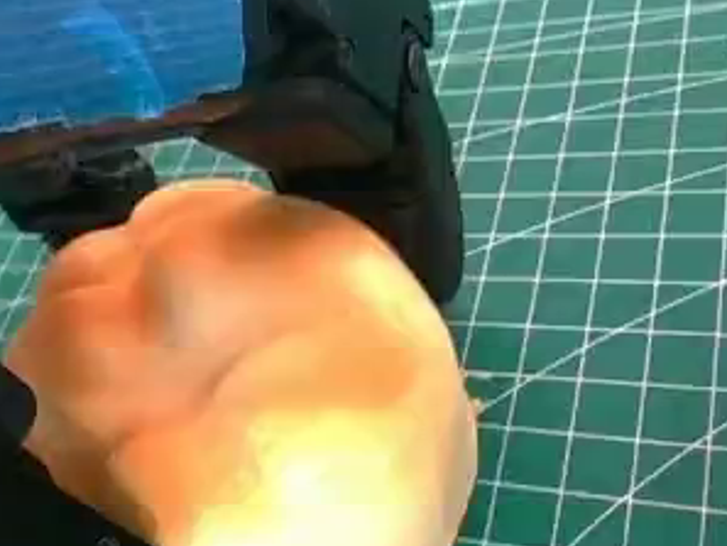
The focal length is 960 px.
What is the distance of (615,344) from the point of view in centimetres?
16.2

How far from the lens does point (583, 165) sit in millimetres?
188

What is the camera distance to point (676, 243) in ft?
0.560

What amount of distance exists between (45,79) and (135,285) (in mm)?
61

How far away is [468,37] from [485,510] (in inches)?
4.51

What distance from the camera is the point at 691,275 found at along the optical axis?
166mm

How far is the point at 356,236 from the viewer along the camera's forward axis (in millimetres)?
132

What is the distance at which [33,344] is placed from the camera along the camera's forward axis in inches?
4.75

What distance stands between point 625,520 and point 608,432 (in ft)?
0.047

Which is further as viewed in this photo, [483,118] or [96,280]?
[483,118]

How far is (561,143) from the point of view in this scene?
0.634ft

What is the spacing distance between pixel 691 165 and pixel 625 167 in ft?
0.036

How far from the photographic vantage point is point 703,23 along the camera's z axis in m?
0.201

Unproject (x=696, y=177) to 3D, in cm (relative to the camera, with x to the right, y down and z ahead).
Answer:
(5.8, -1.7, 17.8)

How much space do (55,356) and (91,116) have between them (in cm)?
5.8

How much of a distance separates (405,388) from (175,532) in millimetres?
33

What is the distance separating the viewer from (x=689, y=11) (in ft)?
0.672

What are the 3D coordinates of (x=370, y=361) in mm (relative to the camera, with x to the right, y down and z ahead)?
(1, 11, 121)

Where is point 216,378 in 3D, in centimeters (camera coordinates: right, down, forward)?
(-1.8, 1.3, 11.9)

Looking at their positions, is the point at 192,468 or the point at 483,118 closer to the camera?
the point at 192,468
